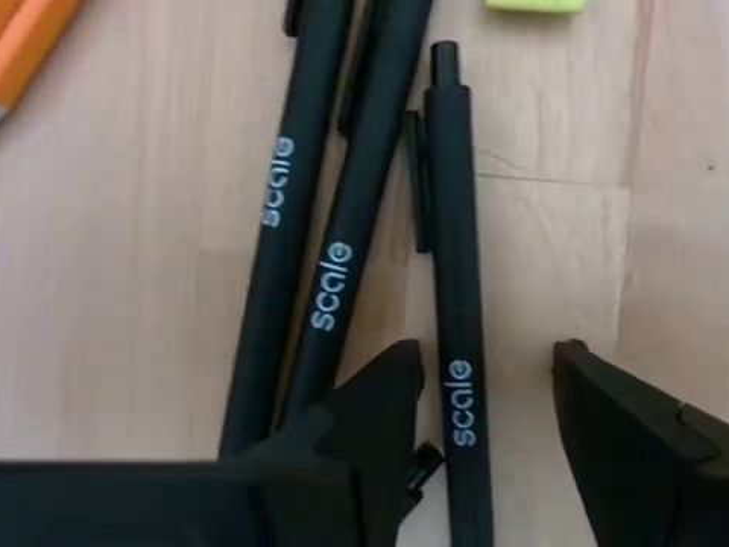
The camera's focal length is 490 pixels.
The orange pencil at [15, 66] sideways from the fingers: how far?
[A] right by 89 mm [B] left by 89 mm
B
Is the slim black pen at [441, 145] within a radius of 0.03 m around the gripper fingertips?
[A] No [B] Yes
A
